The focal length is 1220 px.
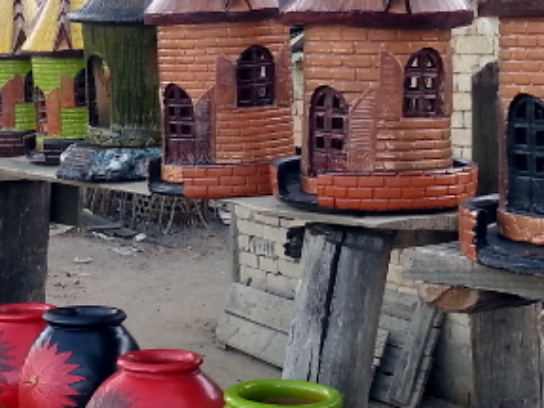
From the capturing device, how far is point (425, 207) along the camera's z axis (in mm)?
2330

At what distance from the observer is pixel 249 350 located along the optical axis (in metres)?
8.33

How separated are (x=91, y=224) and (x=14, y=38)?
9.70 meters

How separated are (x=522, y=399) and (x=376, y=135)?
37.8 inches

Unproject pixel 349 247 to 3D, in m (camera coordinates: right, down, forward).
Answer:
(0.16, 0.09, 2.49)

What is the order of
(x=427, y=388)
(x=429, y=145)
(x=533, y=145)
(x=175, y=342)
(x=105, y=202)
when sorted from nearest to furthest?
1. (x=533, y=145)
2. (x=429, y=145)
3. (x=427, y=388)
4. (x=175, y=342)
5. (x=105, y=202)

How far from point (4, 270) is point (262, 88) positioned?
1.97 meters

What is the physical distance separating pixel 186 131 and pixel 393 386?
5046mm

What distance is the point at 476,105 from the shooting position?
3.60m

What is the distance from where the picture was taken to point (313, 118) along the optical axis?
2390 mm

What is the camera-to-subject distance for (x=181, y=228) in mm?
12943

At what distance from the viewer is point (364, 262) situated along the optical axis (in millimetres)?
2475

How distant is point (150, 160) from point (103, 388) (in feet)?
1.63

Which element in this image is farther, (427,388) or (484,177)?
(427,388)

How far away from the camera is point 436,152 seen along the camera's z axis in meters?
2.37

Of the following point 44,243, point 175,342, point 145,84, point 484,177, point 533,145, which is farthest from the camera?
point 175,342

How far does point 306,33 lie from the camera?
2.38 m

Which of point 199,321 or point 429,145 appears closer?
point 429,145

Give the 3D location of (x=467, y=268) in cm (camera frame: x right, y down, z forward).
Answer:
(31, 10, 201)

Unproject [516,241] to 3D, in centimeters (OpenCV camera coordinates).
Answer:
(39, 6, 198)

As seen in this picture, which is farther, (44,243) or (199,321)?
(199,321)

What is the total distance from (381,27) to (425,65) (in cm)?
13

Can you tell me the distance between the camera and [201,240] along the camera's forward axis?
12593 mm
